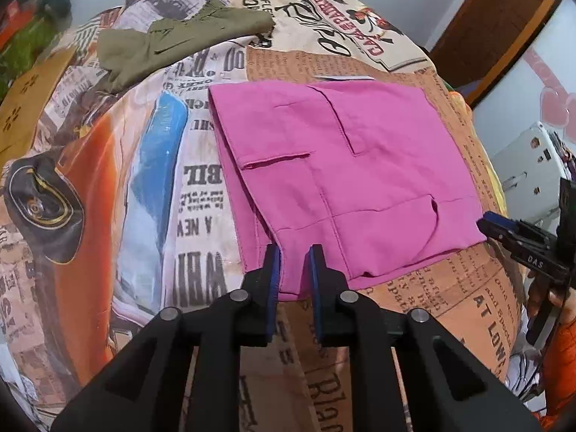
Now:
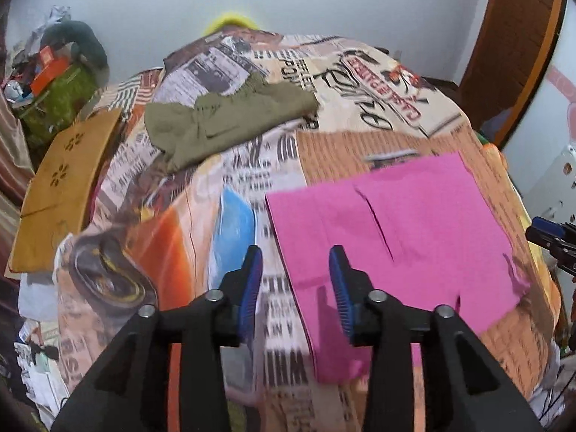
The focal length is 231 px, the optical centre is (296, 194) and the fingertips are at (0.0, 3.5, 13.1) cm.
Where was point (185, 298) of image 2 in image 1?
[109, 208]
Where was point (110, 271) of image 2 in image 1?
[41, 191]
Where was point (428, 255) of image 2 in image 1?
[394, 153]
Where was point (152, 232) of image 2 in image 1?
[83, 143]
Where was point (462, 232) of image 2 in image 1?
[425, 153]
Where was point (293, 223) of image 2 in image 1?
[239, 109]
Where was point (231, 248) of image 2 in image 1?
[157, 144]
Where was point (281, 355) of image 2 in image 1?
[195, 259]
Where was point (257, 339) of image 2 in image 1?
[169, 240]
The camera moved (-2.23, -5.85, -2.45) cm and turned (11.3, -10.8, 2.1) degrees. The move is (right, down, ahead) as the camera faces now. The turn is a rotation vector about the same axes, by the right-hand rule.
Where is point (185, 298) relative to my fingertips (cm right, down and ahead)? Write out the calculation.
Same point in image 1: (109, 208)
Lens distortion: too large to triangulate
Depth ≈ 21.3 cm
Right of the camera ≈ -12.1 cm
Down from the camera ≈ 11.4 cm
Offset = (right, down, depth) - fingertips = (-12.1, 11.4, 21.3) - (0.0, 3.5, 13.1) = (-12.1, 7.9, 8.2) cm
Between the fingers? no
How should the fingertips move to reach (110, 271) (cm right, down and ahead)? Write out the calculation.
Same point in image 1: (41, 191)
Lens distortion: too large to triangulate
Depth ≈ 20.3 cm
Right of the camera ≈ -22.8 cm
Down from the camera ≈ 9.6 cm
Offset = (right, down, depth) - fingertips = (-22.8, 9.6, 20.3) - (0.0, 3.5, 13.1) = (-22.8, 6.1, 7.2) cm
Between the fingers? no
